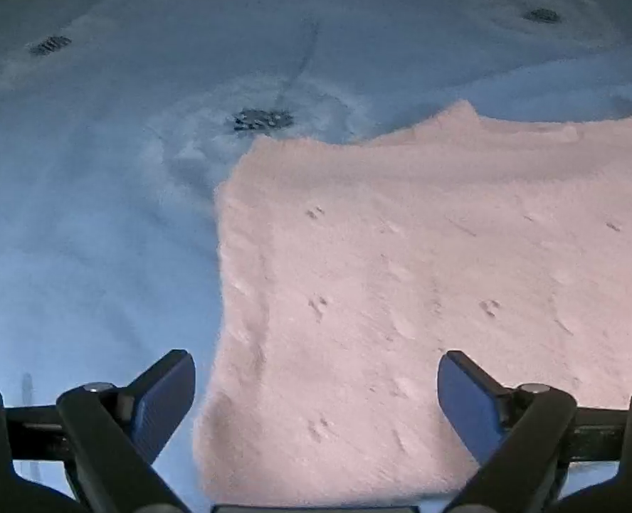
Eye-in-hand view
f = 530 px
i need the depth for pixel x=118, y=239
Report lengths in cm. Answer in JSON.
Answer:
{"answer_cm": 31.2}
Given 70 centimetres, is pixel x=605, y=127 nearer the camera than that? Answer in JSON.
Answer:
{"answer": true}
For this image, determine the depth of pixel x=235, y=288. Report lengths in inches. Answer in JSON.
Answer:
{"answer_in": 9.4}
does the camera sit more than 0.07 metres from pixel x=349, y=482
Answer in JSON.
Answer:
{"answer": true}
